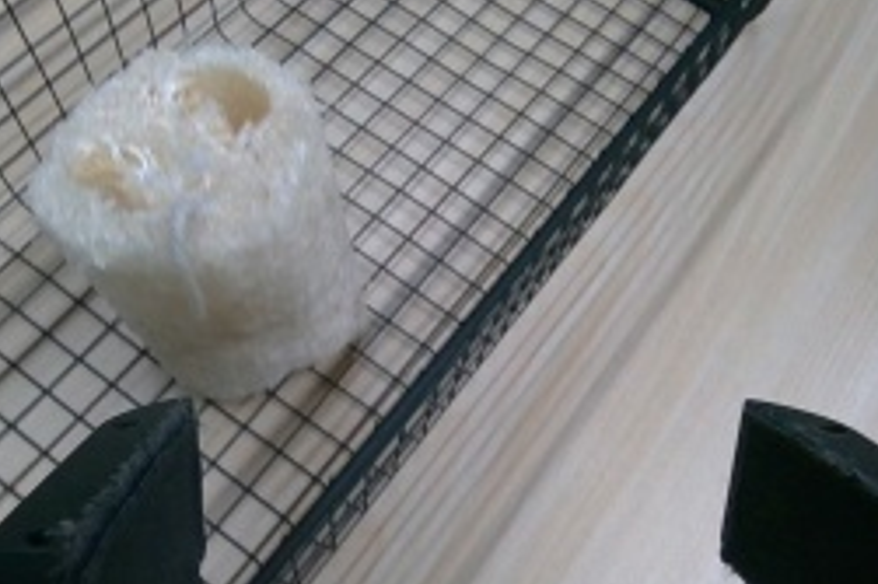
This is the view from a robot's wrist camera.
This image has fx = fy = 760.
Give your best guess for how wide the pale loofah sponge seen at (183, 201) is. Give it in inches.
About 2.2 in
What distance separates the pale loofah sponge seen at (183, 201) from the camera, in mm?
About 143 mm
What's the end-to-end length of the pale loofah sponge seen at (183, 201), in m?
About 0.085 m
